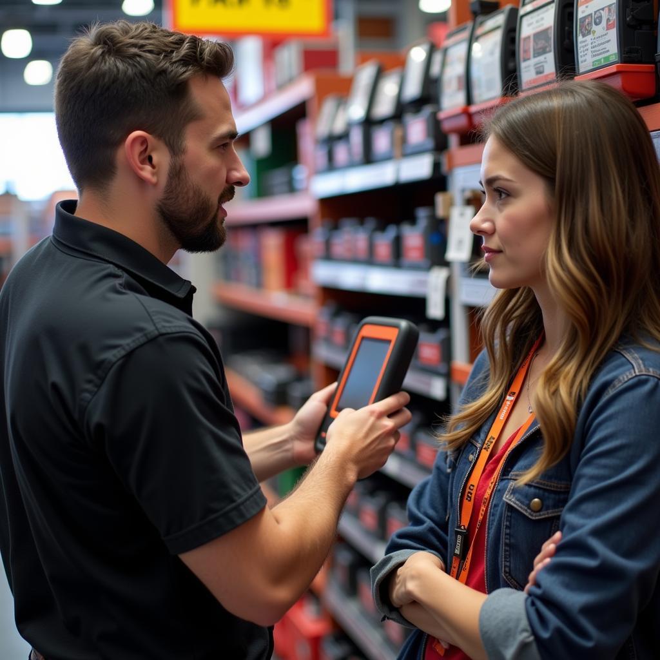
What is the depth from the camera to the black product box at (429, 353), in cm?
237.5
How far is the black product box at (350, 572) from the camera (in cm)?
330.3
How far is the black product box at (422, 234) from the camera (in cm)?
241.8
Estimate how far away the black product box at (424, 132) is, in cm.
234.4
